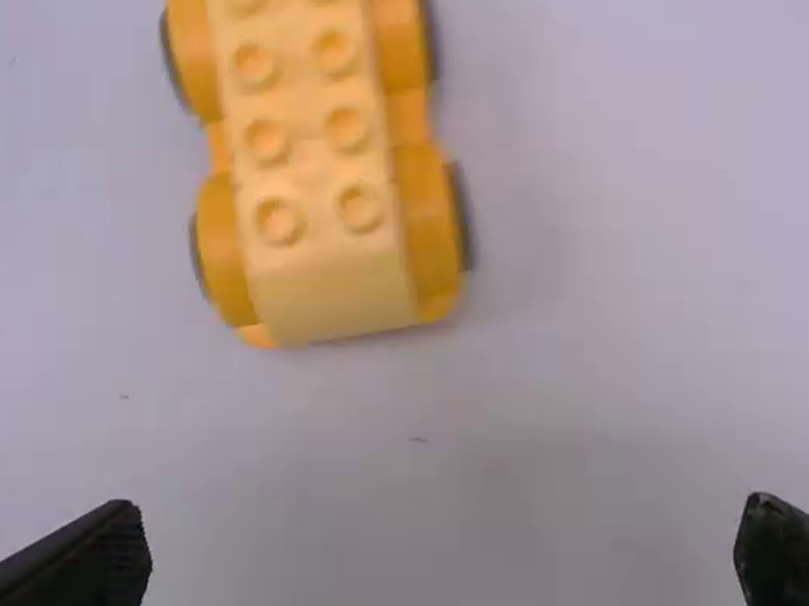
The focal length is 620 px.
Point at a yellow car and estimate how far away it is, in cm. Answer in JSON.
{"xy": [311, 135], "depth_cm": 12.5}
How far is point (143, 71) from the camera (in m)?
0.163
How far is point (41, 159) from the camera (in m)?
0.162
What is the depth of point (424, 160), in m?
0.132
